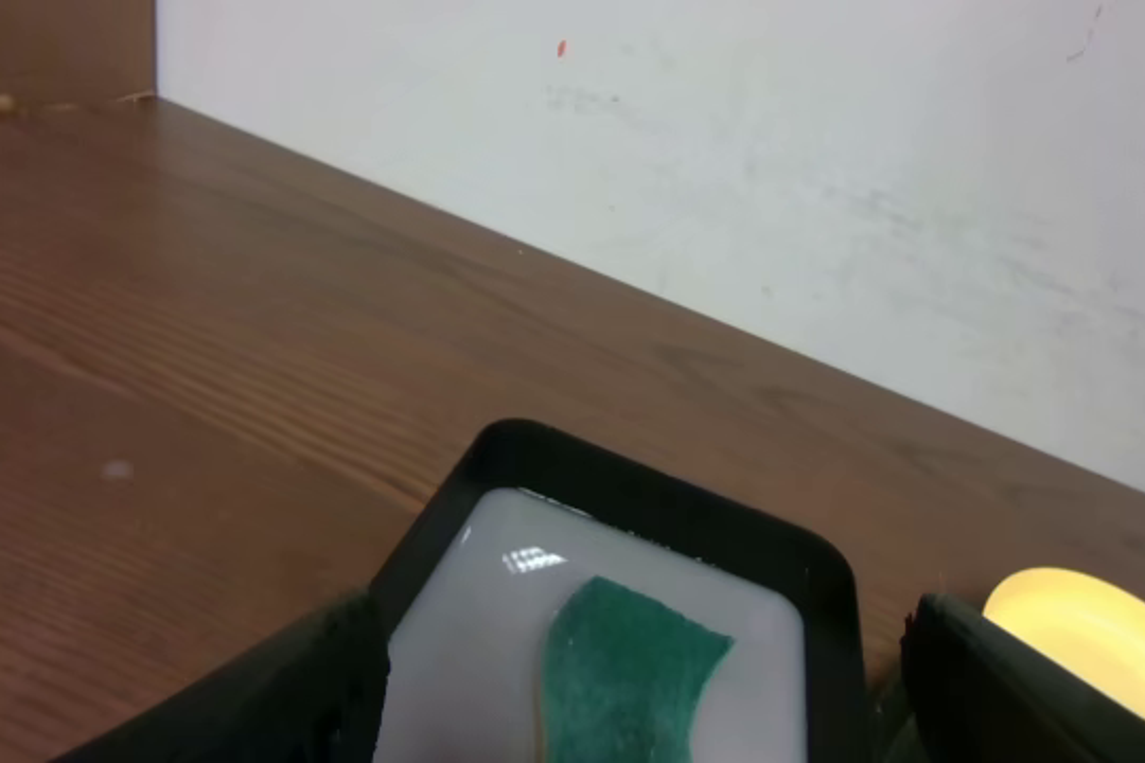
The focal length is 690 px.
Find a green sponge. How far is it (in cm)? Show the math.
Location: (630, 658)
Endpoints: (543, 659), (693, 712)
Span in pixels = √((693 − 543)² + (712 − 659)²) = 159 px
Physical span ≈ 5.7 cm
Depth = focal length × physical span / span in pixels = 690 × 5.7 / 159 = 24.7 cm
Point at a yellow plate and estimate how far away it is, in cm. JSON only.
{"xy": [1078, 617], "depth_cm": 36.6}
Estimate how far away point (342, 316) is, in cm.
43.4
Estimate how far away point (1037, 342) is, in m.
0.569
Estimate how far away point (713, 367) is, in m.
0.539
